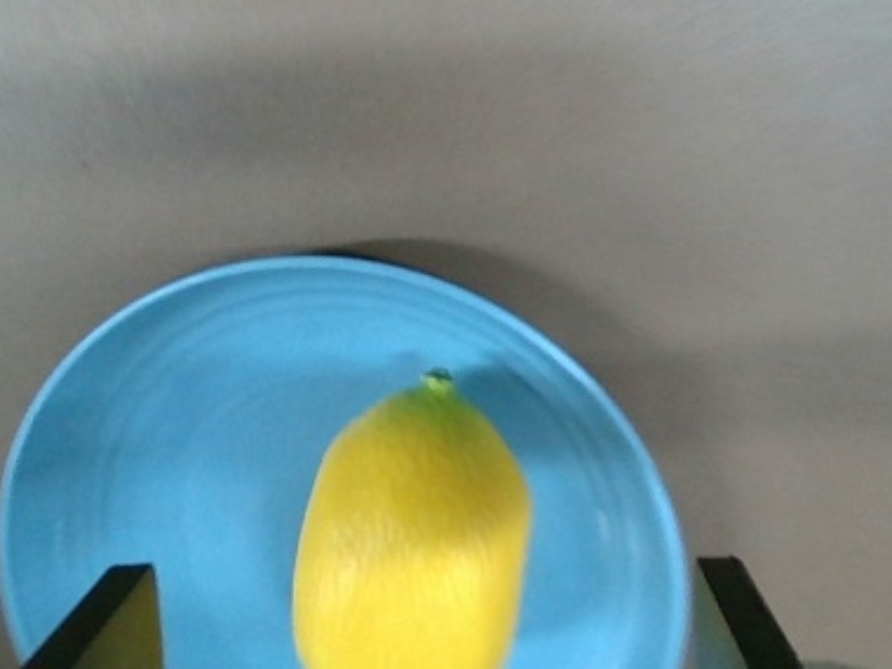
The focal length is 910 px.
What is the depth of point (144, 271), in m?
0.269
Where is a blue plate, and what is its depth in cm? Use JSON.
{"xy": [153, 449], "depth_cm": 26.9}
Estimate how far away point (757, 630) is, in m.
0.123
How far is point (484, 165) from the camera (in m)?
0.251
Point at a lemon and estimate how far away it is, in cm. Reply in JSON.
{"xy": [411, 552], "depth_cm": 21.0}
